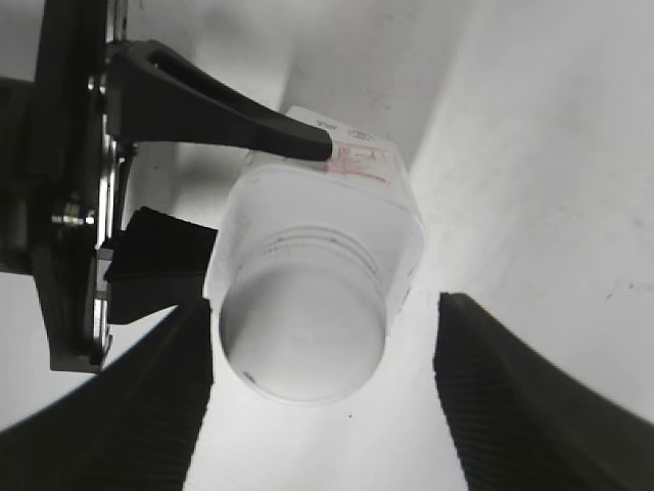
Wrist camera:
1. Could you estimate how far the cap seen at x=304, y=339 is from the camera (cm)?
Approximately 11.7 cm
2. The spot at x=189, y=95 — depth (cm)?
Approximately 13.9 cm
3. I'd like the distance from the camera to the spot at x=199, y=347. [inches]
Approximately 4.3 in
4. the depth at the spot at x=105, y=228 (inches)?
Approximately 7.0 in
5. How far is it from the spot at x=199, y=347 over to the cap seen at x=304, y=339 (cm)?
Approximately 2.4 cm
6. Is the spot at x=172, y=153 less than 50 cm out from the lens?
Yep
